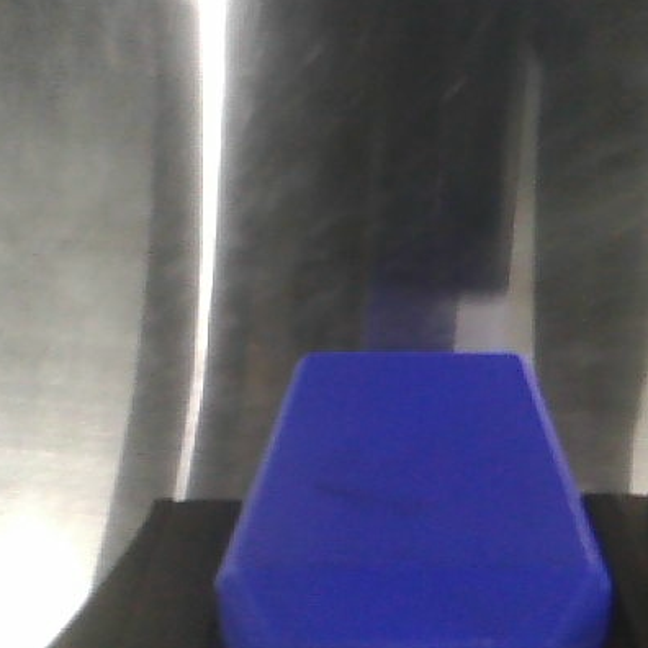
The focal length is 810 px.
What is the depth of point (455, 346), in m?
0.21
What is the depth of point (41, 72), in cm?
20.2
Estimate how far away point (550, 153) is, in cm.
19.4
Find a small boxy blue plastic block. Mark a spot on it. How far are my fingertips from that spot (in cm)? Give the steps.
Where the fingertips would meet: at (411, 533), depth ≈ 12.0 cm
Small boxy blue plastic block: at (414, 583), depth ≈ 9.1 cm
Ahead = object depth - fingertip depth = 9.1 - 12.0 = -2.9 cm
Right of the fingertips ≈ 0.0 cm
Down from the fingertips ≈ -0.2 cm
Straight-line distance = √(ahead² + right² + down²) = √((-2.9)² + 0.0² + (-0.2)²) = 2.9 cm
